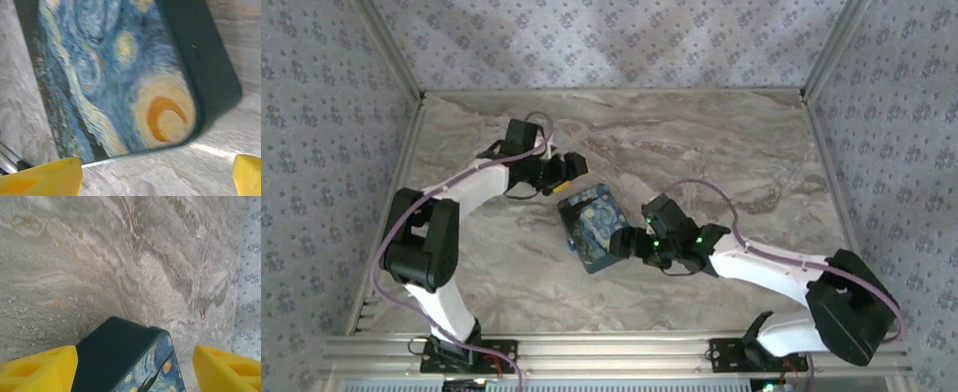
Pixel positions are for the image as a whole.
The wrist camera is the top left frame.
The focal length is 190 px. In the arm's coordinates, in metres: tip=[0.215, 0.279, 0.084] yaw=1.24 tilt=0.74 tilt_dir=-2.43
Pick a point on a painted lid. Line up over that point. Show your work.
Painted lid: pixel (111, 60)
Where the gripper would land: (212, 131)
Offset right in the picture ~ -0.023 m
Offset up in the picture ~ 0.052 m
Picture right, in the arm's axes = (cos(yaw), sin(yaw)) = (cos(1.24), sin(1.24)) = (0.325, 0.946)
Picture up, in the arm's axes = (-sin(yaw), cos(yaw)) = (-0.946, 0.325)
Move = offset right * picture right + offset up * picture up = -0.023 * (0.325, 0.946) + 0.052 * (-0.946, 0.325) = (-0.057, -0.005) m
Goal = tip + move = (0.215, 0.279) + (-0.057, -0.005) = (0.158, 0.274) m
Length of the move = sqrt((-0.057)**2 + (-0.005)**2) = 0.057 m
Lined up to begin with (within 0.02 m)? 0.057 >= 0.02, so no
